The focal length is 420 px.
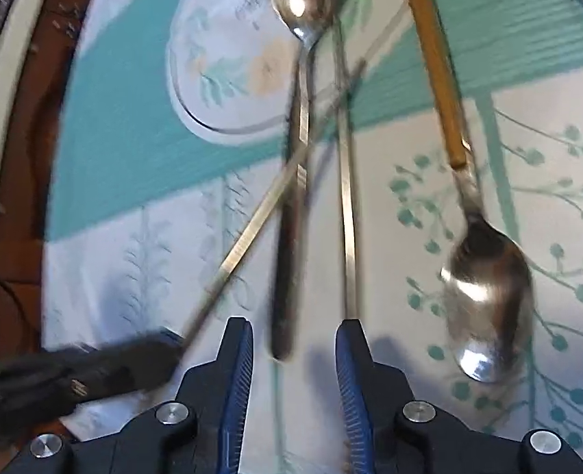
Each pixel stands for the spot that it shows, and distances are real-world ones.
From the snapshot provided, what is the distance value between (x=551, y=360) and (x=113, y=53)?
0.494 metres

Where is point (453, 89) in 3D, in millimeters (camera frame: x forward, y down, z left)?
(148, -57, -63)

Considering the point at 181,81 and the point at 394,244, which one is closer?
the point at 394,244

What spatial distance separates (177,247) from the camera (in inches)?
10.89

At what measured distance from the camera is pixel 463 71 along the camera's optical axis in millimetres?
154

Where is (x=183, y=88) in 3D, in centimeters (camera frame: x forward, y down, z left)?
(29.7, -11.2, 8.1)

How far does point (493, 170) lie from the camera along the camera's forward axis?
0.472 ft

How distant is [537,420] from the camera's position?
0.397 feet

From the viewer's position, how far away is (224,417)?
0.286ft

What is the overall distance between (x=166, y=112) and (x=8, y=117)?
0.321 m

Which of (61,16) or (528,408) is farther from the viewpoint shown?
(61,16)

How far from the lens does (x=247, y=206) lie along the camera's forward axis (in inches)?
9.19

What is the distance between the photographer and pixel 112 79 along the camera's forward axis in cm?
40.7

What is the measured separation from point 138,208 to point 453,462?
30.4 centimetres

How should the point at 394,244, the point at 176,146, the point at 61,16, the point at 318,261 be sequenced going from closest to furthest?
the point at 394,244 → the point at 318,261 → the point at 176,146 → the point at 61,16

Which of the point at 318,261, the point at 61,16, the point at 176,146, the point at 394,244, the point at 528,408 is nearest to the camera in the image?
the point at 528,408

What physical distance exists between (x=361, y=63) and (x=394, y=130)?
42 mm

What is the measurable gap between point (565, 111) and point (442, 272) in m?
0.077

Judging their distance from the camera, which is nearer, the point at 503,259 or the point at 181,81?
the point at 503,259

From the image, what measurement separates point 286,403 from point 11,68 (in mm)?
565

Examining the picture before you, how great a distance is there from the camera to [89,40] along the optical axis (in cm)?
50.2

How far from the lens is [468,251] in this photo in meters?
0.138

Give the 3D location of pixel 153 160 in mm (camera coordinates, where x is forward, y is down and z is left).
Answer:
(315, -60, 109)
